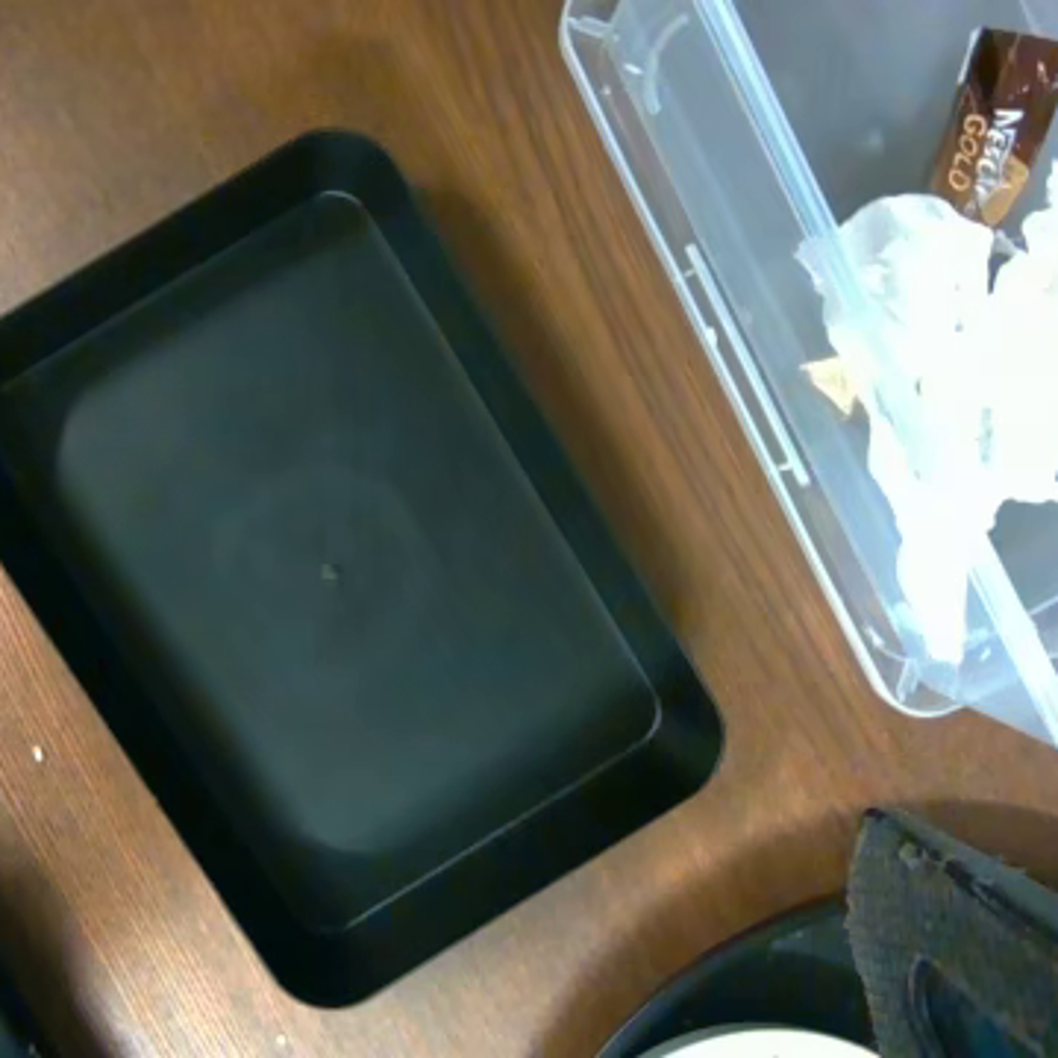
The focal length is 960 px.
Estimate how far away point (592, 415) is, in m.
0.374
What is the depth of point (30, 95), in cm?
35.0
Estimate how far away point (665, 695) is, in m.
0.378
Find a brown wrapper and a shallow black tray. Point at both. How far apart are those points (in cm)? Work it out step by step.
Brown wrapper: at (1015, 74), depth ≈ 35.4 cm
Shallow black tray: at (245, 445), depth ≈ 36.2 cm
Gap across the image ≈ 32.1 cm
Depth gap = 36.2 - 35.4 = 0.8 cm
Straight-line distance = sqrt(gap across the image^2 + depth gap^2) = sqrt(32.1^2 + 0.8^2) = 32.1 cm
